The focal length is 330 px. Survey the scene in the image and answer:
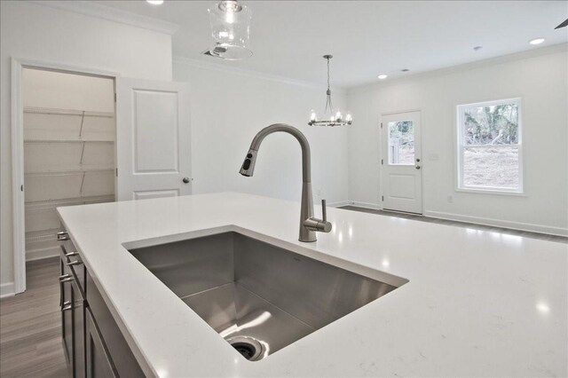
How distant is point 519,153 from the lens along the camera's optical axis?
201 inches

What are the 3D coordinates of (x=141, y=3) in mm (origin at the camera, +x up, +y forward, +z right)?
(1802, 3197, -1380)

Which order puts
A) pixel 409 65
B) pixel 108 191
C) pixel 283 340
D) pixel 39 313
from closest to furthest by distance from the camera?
pixel 283 340
pixel 39 313
pixel 108 191
pixel 409 65

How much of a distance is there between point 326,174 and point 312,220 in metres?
6.19

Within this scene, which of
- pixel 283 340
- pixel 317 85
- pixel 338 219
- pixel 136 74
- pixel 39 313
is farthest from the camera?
pixel 317 85

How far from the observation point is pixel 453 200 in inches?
232

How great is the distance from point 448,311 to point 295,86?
6339 mm

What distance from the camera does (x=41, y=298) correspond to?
2.86 metres

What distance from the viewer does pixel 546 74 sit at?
15.7 feet

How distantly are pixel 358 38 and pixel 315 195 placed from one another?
11.2 ft

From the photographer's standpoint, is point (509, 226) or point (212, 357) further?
point (509, 226)

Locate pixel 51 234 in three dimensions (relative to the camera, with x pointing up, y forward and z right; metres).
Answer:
(-0.58, 4.17, -2.94)

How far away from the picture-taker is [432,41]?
444 centimetres

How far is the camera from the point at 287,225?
1.36m

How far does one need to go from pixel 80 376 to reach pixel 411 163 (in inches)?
251

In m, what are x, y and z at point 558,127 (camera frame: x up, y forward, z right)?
(0.88, 4.71, 3.92)

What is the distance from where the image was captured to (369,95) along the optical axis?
279 inches

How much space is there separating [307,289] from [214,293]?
44 centimetres

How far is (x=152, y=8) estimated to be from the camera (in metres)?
3.32

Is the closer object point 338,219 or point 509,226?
point 338,219

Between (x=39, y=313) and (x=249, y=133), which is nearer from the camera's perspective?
(x=39, y=313)

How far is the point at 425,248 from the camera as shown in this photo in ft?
3.42

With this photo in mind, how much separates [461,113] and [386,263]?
579 centimetres
